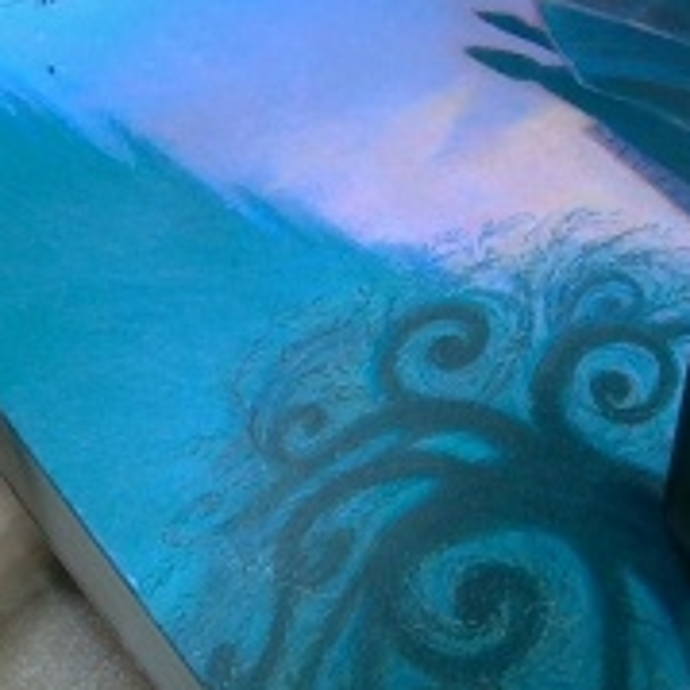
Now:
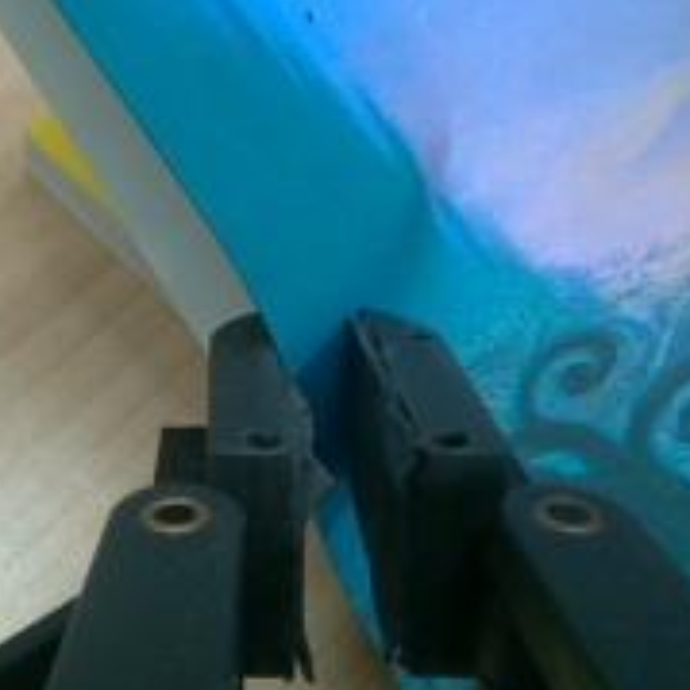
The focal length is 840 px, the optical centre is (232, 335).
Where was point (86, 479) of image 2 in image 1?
out of view
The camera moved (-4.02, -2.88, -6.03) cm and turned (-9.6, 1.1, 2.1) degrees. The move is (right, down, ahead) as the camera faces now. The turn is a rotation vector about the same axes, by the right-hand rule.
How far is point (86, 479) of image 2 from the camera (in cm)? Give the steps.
Same point in image 1: out of view, so can't triangulate
Estimated depth ≈ 18.4 cm
